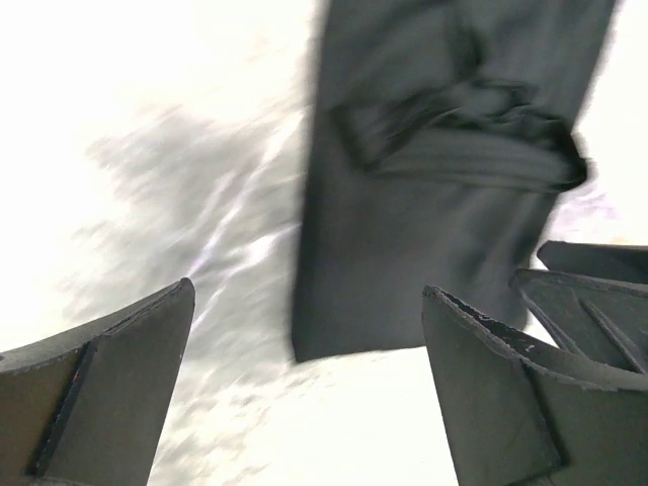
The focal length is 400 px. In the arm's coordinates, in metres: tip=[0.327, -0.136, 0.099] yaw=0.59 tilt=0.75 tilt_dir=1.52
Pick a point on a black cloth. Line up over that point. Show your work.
Black cloth: at (443, 154)
Where the gripper would land: (237, 235)
Error right in the picture ≈ 0.131 m
Error up in the picture ≈ 0.042 m
Picture right, in the arm's axes = (cos(yaw), sin(yaw)) = (cos(0.59), sin(0.59)) = (0.831, 0.556)
Picture up, in the arm's axes = (-sin(yaw), cos(yaw)) = (-0.556, 0.831)
Move = error right · picture right + error up · picture up = 0.131 · (0.831, 0.556) + 0.042 · (-0.556, 0.831) = (0.086, 0.108) m
Target = tip + move = (0.327, -0.136) + (0.086, 0.108) = (0.413, -0.028) m
Distance to move = √(0.086² + 0.108²) = 0.138 m
Lined up before the move (within 0.02 m)? 0.138 ≥ 0.02, so no
